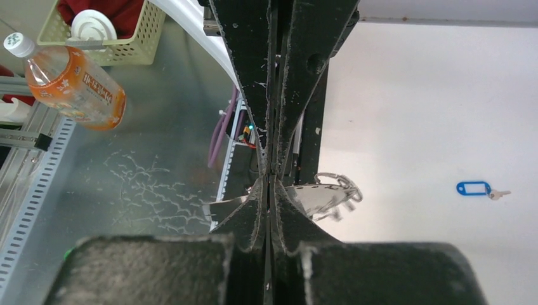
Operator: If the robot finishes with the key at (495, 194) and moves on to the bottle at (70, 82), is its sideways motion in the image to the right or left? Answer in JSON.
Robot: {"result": "left"}
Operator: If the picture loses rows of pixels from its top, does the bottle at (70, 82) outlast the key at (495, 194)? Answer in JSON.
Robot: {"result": "no"}
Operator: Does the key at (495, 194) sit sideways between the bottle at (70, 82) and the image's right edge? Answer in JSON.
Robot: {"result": "yes"}
